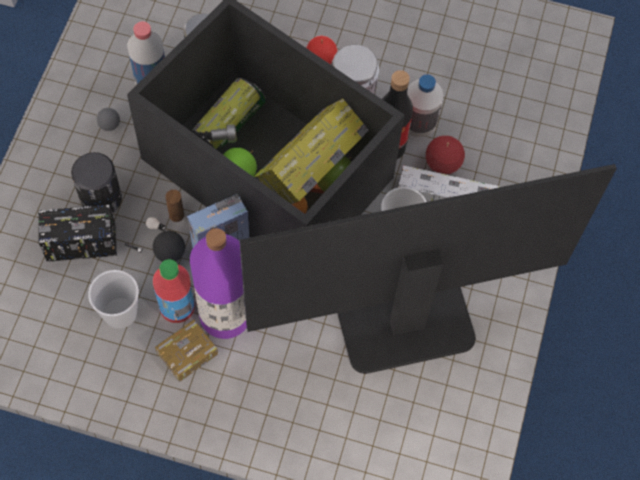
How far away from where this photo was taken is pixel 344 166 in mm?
2082

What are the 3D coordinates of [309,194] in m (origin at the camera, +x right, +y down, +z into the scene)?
(-0.019, -0.082, 2.155)

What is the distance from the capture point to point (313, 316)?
194.3 cm

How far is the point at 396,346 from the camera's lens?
202.8 cm

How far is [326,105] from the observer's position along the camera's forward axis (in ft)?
6.915

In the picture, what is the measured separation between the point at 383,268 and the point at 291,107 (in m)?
0.497

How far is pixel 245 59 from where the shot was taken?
2.184 m

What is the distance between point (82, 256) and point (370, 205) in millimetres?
516

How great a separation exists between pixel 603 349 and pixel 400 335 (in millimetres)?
1066

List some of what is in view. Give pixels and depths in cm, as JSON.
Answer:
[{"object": "ball", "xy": [168, 246], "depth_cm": 204.7}, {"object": "cylinder", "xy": [175, 205], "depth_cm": 206.9}]

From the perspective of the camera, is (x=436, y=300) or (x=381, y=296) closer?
(x=381, y=296)

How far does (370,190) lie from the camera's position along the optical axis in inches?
82.39

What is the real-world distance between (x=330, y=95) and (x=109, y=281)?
0.493 m

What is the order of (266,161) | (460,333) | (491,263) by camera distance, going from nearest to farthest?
(491,263) < (460,333) < (266,161)

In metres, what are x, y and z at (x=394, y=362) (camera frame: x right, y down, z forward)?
(0.125, 0.206, 2.016)

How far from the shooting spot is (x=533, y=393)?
2.886 m

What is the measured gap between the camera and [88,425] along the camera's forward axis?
196.6cm
